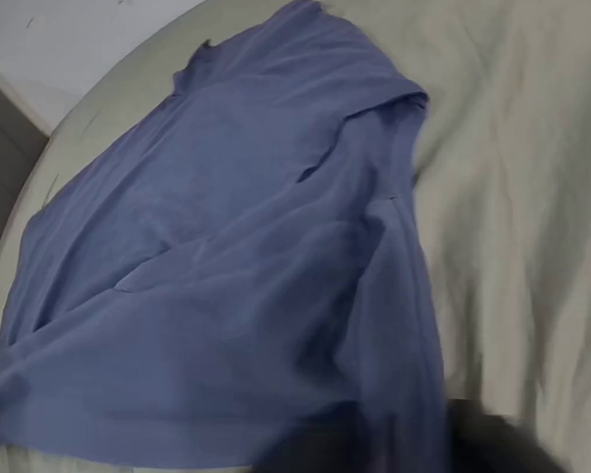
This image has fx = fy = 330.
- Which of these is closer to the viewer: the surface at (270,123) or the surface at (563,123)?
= surface at (563,123)
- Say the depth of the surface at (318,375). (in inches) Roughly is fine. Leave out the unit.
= 6
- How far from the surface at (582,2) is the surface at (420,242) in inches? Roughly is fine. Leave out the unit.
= 13
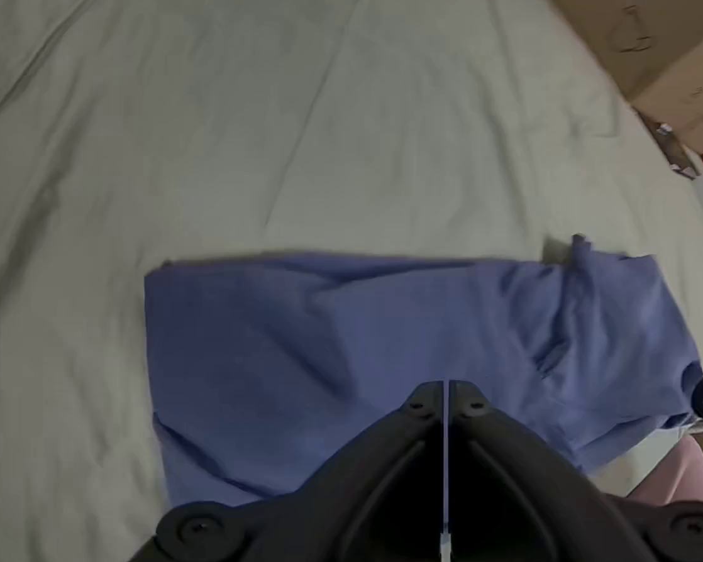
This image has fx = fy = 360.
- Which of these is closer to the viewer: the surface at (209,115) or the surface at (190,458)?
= surface at (190,458)
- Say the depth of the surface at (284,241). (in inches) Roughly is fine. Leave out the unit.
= 8
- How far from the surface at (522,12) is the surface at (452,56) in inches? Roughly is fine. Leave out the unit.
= 16
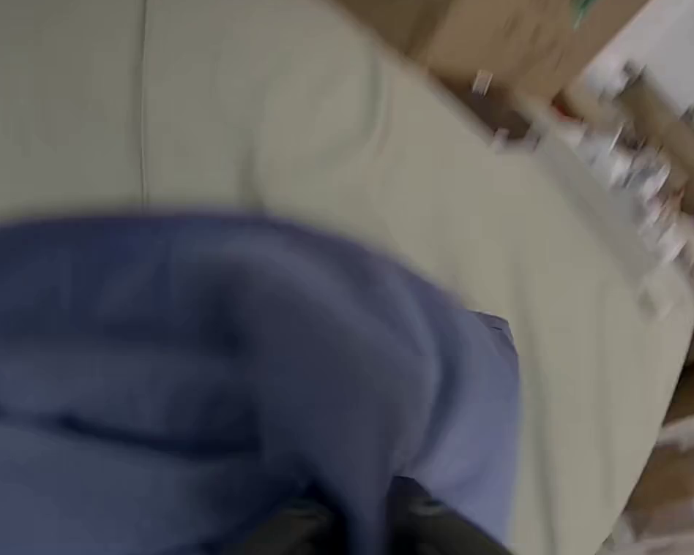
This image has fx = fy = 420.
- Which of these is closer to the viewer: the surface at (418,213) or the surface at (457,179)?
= surface at (418,213)
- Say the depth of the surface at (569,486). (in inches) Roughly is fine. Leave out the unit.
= 10
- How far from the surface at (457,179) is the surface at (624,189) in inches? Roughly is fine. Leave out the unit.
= 14
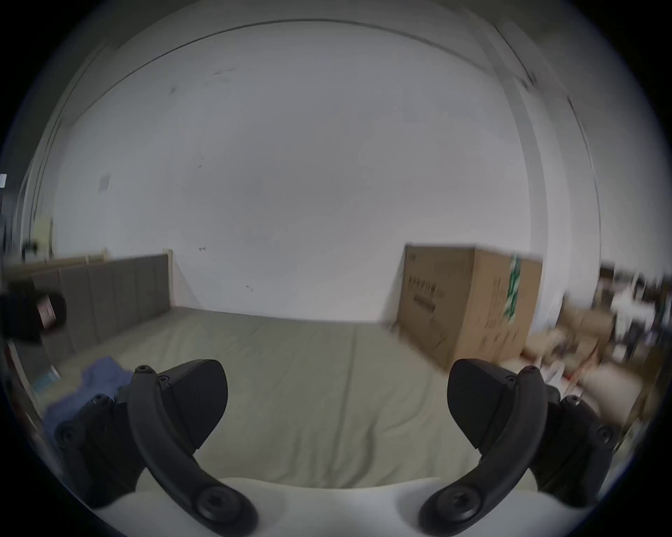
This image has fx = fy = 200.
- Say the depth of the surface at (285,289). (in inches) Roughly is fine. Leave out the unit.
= 45
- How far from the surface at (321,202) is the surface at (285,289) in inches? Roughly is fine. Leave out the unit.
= 22
